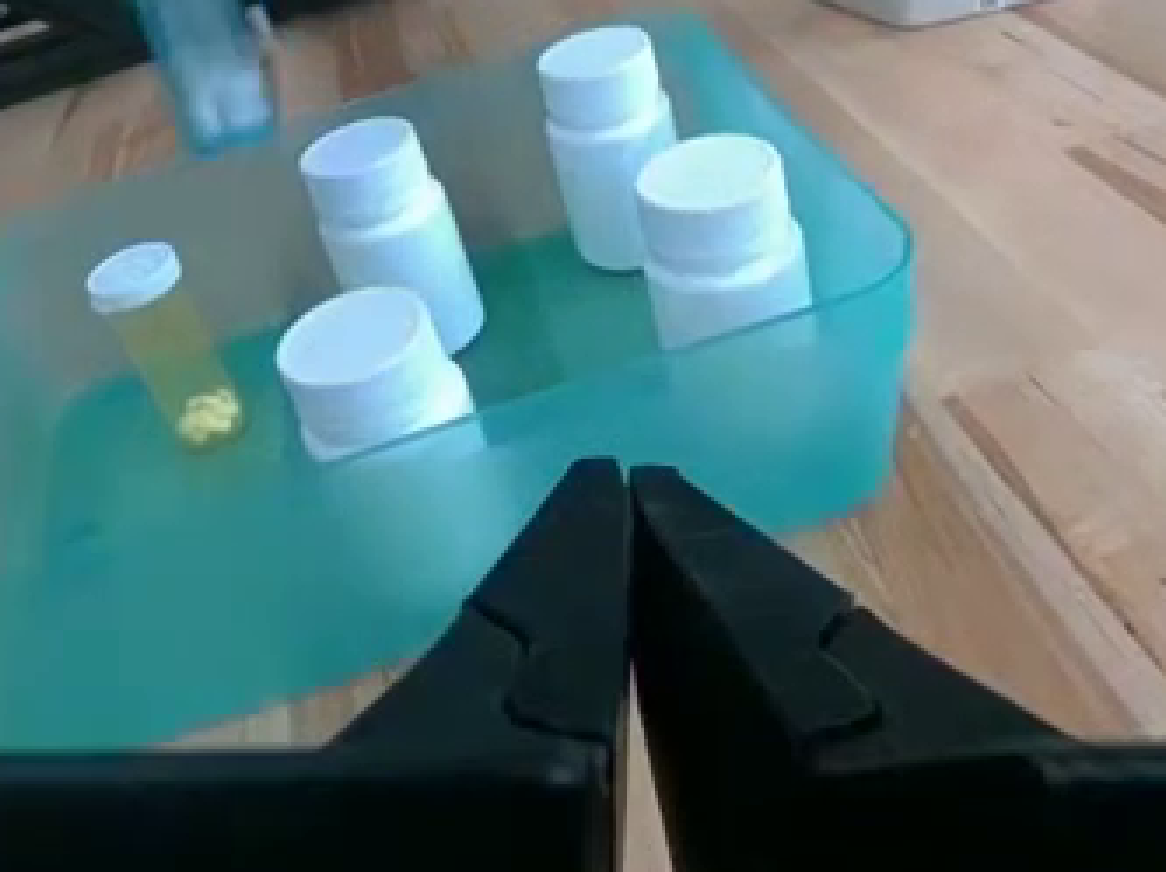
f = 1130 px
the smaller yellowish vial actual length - 2.7 in
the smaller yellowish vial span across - 1.0 in
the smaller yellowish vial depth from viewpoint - 13.5 in
